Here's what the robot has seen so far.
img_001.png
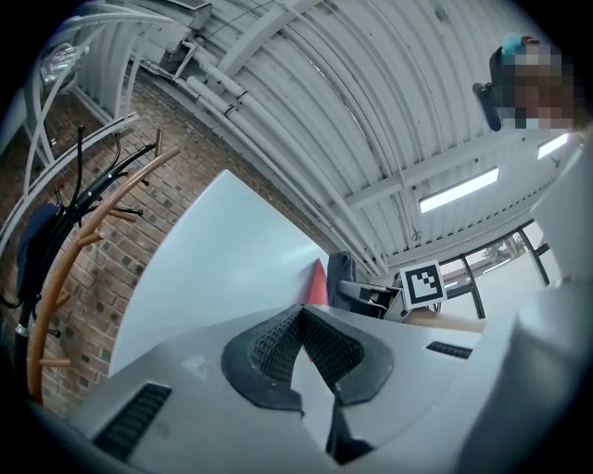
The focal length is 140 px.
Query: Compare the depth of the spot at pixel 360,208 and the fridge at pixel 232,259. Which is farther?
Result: the spot at pixel 360,208
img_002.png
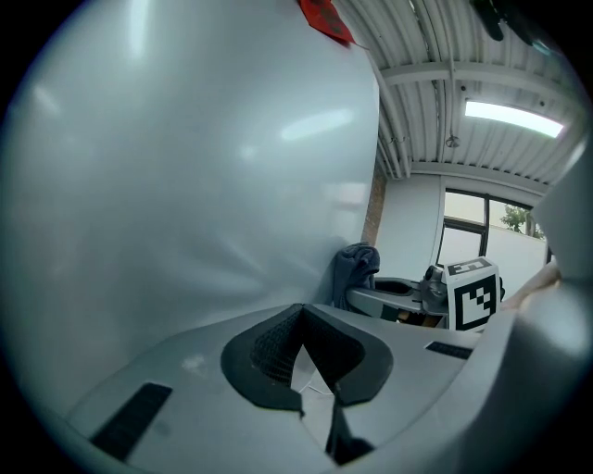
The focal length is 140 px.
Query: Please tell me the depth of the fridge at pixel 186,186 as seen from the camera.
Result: around 6 centimetres
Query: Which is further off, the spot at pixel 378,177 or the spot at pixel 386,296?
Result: the spot at pixel 378,177
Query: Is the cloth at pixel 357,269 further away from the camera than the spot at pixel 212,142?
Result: yep
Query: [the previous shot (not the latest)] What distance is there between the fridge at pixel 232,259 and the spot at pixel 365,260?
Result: around 255 centimetres
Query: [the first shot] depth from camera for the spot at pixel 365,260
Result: around 236 centimetres
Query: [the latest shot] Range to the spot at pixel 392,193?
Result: around 244 centimetres
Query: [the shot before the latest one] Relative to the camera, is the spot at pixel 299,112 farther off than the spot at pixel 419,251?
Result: nope
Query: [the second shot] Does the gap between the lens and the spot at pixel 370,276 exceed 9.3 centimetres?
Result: yep
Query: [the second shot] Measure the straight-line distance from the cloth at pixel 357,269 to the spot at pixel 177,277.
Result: around 19 centimetres
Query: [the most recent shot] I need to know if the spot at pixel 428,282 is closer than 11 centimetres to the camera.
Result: nope
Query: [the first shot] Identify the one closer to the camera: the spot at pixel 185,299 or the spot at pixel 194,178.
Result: the spot at pixel 185,299
